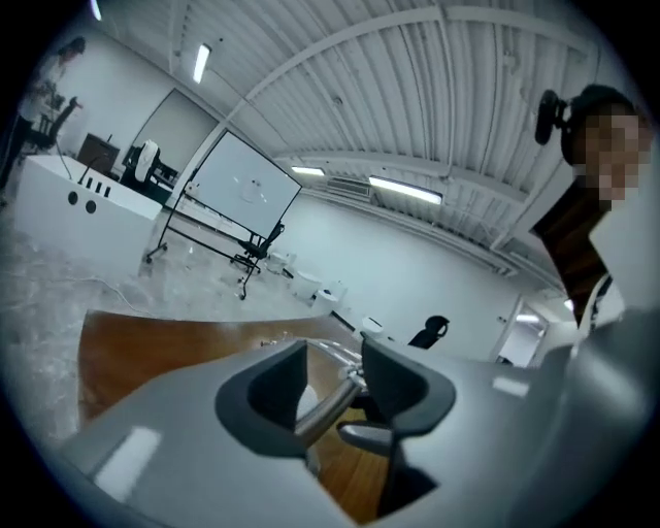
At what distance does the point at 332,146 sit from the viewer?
8.222 feet

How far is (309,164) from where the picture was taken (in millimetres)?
3415

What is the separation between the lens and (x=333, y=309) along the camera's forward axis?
9.724 feet

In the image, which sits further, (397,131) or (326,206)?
(326,206)

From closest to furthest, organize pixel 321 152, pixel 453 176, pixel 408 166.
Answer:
pixel 453 176 < pixel 408 166 < pixel 321 152

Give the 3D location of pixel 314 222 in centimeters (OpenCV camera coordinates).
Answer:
(-50.9, -113.1, 405.8)

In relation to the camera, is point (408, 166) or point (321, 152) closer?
point (408, 166)

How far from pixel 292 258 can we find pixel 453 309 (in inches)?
143.03

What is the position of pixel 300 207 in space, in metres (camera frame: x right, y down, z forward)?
(-0.970, -1.699, 4.447)

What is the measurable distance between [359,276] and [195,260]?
9.585ft

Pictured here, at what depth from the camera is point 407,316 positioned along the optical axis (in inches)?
100.07

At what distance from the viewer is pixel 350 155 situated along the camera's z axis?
233.7 centimetres

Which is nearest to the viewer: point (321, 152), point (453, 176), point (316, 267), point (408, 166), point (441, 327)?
point (441, 327)

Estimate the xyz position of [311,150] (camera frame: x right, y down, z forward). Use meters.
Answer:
(-0.454, -2.469, 2.892)

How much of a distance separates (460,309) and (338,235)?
9.514 feet

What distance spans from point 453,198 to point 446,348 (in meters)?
2.433

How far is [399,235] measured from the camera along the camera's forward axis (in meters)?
3.004

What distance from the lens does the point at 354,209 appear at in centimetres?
363.5

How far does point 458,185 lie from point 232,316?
327.4cm

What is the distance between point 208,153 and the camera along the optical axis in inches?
47.59

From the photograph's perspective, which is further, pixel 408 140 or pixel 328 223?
pixel 328 223

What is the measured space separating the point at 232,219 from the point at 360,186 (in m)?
2.549

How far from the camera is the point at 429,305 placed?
95.66 inches
